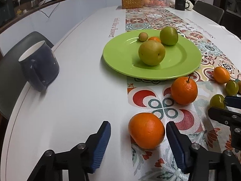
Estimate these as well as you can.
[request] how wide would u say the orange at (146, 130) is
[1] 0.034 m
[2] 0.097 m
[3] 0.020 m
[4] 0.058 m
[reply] 1
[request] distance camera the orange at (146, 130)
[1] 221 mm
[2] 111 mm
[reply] 2
